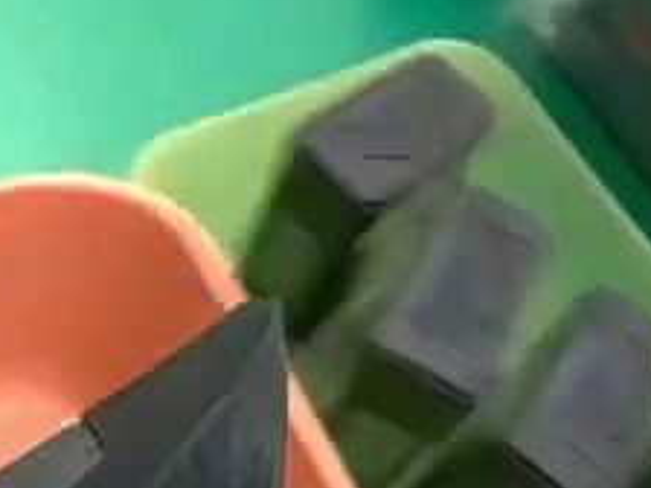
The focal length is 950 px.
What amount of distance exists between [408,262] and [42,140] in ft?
0.489

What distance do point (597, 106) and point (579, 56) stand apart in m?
0.022

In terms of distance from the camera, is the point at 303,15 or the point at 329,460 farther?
the point at 303,15

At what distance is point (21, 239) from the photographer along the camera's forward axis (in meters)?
0.224

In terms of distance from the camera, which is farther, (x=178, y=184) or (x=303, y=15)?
(x=303, y=15)

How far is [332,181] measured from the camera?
0.761 feet

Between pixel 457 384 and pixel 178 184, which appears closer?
pixel 457 384

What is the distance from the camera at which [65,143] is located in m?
0.318

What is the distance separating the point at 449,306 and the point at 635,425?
0.052m

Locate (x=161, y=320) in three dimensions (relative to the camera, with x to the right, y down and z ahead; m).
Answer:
(-0.039, 0.018, 0.236)

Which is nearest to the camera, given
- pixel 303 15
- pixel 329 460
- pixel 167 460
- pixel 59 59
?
pixel 167 460

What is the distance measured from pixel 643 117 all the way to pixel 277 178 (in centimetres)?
18.9

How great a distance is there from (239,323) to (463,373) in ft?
0.393

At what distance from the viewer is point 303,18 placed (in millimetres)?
376

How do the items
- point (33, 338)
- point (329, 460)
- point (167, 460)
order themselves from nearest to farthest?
point (167, 460) < point (329, 460) < point (33, 338)

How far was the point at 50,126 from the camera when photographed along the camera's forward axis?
320mm

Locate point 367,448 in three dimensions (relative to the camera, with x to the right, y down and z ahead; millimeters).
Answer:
(11, 51, 242)

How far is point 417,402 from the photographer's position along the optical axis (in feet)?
0.710

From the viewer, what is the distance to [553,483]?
0.205 meters

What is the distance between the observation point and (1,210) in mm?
215

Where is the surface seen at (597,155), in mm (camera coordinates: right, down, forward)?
(113, -37, 384)

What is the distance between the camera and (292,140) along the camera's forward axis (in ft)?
0.778

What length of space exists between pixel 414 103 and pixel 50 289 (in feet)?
0.341
